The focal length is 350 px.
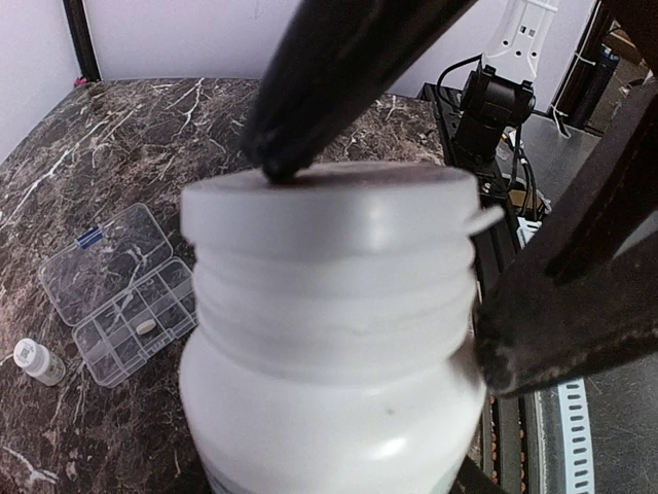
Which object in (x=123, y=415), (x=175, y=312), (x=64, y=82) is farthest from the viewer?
(x=64, y=82)

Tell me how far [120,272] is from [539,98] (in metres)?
0.774

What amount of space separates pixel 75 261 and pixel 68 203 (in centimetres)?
10.3

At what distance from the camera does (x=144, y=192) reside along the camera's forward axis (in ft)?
1.254

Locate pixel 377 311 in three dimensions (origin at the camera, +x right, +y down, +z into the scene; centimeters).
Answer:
(0.8, 0.9, 4.7)

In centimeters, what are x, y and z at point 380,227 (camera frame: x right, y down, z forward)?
(0.8, -0.3, 4.4)

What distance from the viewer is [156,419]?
0.237 metres

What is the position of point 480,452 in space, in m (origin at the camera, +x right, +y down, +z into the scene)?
(0.131, 0.167, 0.235)

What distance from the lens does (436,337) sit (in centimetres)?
5.2

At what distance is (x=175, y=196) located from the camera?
38.2 cm

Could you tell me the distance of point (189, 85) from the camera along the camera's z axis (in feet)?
1.792

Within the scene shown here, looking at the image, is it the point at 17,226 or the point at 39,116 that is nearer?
the point at 17,226

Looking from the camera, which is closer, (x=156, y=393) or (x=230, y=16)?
(x=156, y=393)

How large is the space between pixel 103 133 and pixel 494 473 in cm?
64.3

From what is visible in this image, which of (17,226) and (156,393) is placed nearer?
(156,393)

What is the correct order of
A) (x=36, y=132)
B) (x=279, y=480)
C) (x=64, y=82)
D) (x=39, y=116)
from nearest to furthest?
(x=279, y=480)
(x=36, y=132)
(x=39, y=116)
(x=64, y=82)

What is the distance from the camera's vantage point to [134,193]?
0.381m

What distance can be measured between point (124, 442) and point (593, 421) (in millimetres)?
423

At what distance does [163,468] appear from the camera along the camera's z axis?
0.214 meters

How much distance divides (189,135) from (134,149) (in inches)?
3.23

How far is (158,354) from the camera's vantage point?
27.0cm

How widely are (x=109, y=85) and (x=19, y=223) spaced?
35.7 centimetres

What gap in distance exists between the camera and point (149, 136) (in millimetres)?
450
